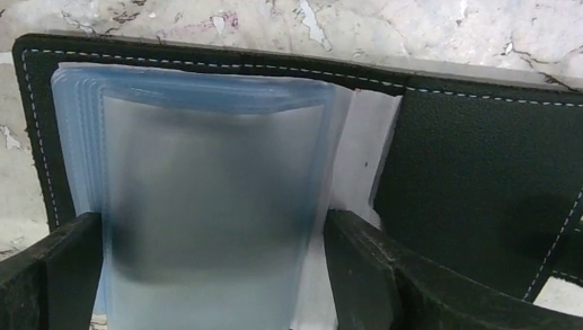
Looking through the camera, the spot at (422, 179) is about 6 inches away.
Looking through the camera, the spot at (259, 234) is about 6 inches away.
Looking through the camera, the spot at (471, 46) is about 5 inches away.
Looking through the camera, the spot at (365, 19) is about 5 inches away.
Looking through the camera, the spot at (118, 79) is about 5 inches away.
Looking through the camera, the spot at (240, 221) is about 6 inches away.
